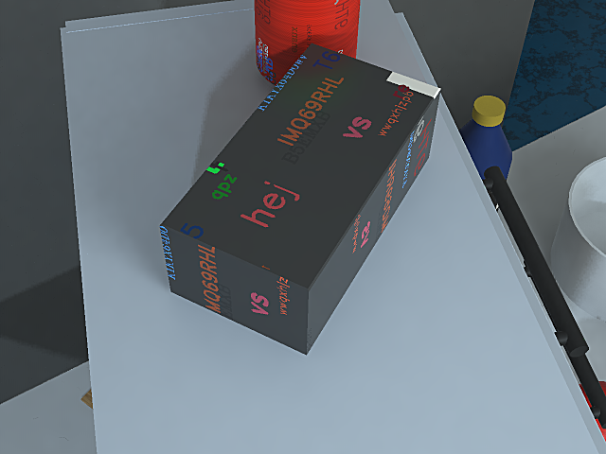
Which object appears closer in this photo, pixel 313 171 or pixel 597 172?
pixel 313 171

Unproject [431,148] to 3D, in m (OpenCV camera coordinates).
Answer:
(0.072, -0.044, 0.505)

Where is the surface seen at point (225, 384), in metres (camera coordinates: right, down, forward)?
(-0.035, 0.071, 0.408)

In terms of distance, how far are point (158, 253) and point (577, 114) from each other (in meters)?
1.857

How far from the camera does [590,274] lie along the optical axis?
92.6 cm

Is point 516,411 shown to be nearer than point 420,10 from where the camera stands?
Yes

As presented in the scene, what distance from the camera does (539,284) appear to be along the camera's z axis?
0.516 m

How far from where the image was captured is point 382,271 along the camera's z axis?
0.450m

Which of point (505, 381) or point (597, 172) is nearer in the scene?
point (505, 381)

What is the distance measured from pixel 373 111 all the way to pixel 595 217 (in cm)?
67.3

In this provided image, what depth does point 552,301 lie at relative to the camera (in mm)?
506

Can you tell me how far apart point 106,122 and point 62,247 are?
27.62 inches

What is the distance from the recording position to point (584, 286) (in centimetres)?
94.3

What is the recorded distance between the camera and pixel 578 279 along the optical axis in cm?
94.7

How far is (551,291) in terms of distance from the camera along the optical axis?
509 millimetres

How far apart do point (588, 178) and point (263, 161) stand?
655 millimetres

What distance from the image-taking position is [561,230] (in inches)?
38.05
